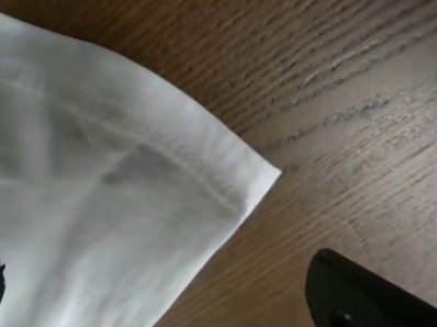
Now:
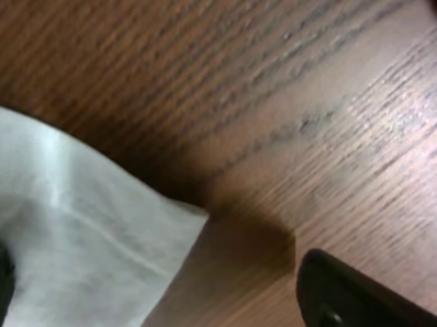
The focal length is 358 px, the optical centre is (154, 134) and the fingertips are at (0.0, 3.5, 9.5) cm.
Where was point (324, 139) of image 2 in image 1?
[378, 122]
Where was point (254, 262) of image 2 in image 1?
[307, 215]
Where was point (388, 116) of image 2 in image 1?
[430, 109]
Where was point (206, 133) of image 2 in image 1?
[289, 106]
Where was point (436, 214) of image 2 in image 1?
out of view
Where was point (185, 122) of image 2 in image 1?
[273, 95]
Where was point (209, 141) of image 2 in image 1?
[289, 112]
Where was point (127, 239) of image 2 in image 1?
[216, 183]
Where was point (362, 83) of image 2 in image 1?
[415, 81]
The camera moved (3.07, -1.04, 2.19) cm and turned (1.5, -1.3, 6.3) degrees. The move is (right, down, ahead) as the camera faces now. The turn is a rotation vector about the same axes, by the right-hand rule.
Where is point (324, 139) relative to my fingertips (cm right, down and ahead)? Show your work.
In image 1: (378, 122)
Lens distortion: small
Corrected for the turn = (378, 122) rotated by (-1.5, 1.3, -6.3) degrees = (387, 106)
Shift in x = 387 - 324 = 63 px
Pixels from centre = 387 - 154 = 233 px
Depth = (focal length * move right - pixels from centre * move ahead) / shift = (358 * 3.07 - 233 * 2.19) / 63 = (1099.06 - 510.27) / 63 = 588.79 / 63 = 9.3 cm
Right of the camera = (x - centre x) * depth / focal length = (324 - 154) * 9.3 / 358 = 4.4 cm
Down from the camera = (y - centre y) * depth / focal length = (139 - 134) * 9.3 / 358 = 0.1 cm
Offset = (right, down, depth) - fingertips = (4.4, 0.1, 9.3) - (0.0, 3.5, 9.5) = (4.4, -3.4, -0.2) cm
If I closed now, would that point be between the fingertips? no
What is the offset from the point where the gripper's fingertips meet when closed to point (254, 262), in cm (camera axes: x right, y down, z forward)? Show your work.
In image 1: (307, 215)
Lens distortion: small
Corrected for the turn = (307, 215) rotated by (-1.5, 1.3, -6.3) degrees = (326, 208)
Shift in x = 326 - 254 = 72 px
Pixels from centre = 326 - 154 = 172 px
Depth = (focal length * move right - pixels from centre * move ahead) / shift = (358 * 3.07 - 172 * 2.19) / 72 = (1099.06 - 376.68) / 72 = 722.38 / 72 = 10.0 cm
Right of the camera = (x - centre x) * depth / focal length = (254 - 154) * 10.0 / 358 = 2.8 cm
Down from the camera = (y - centre y) * depth / focal length = (262 - 134) * 10.0 / 358 = 3.6 cm
Offset = (right, down, depth) - fingertips = (2.8, 3.6, 10.0) - (0.0, 3.5, 9.5) = (2.8, 0.1, 0.5) cm
If I closed now, would that point be between the fingertips? maybe
